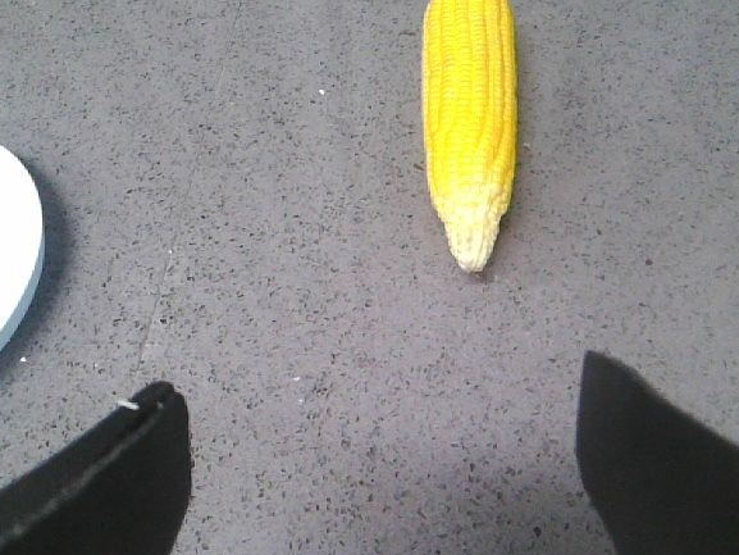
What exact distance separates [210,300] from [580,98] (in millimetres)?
239

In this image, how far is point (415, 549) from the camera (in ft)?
0.818

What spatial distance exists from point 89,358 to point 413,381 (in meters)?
0.148

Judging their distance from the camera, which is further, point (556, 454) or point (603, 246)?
point (603, 246)

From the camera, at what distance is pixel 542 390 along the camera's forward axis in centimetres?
27.8

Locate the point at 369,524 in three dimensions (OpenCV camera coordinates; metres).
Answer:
(0.000, 0.097, 0.254)

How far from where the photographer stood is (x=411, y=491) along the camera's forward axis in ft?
0.853

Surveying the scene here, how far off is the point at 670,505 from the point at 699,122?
32.5 cm

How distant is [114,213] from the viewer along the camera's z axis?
1.098ft

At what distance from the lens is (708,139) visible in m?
0.346

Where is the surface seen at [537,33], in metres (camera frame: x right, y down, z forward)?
(0.107, -0.155, 0.396)

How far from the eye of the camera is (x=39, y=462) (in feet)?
0.888

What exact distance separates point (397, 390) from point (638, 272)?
131mm

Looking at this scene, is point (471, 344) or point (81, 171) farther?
point (81, 171)

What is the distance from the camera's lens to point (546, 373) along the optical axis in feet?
0.926

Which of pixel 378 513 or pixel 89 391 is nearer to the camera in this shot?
pixel 378 513

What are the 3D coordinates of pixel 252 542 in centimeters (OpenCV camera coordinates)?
(-4.5, 10.3, 25.3)

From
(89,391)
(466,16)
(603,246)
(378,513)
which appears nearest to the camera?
(378,513)

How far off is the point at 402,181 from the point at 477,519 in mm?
172

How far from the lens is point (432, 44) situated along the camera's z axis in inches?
13.39

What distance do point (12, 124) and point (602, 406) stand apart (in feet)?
1.239

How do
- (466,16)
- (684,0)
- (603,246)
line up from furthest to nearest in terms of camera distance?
(684,0), (466,16), (603,246)

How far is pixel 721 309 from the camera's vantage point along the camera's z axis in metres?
0.295
